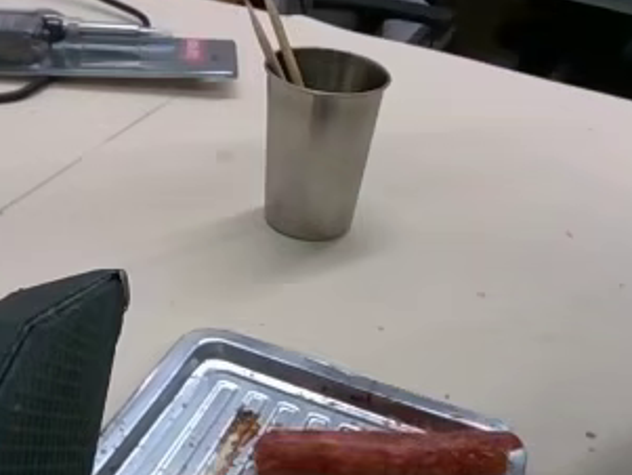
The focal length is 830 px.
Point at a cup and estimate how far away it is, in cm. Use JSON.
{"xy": [320, 122], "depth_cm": 39.8}
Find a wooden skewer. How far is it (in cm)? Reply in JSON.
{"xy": [278, 28], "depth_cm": 41.7}
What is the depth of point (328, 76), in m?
0.44
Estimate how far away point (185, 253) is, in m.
0.41
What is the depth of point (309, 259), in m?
0.42
